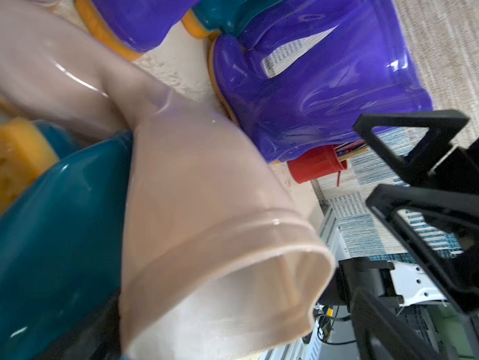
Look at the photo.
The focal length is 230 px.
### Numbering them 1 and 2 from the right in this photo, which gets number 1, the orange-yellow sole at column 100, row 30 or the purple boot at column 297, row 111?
the purple boot

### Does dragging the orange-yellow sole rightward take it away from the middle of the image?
no

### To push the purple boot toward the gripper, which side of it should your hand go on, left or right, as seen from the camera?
right

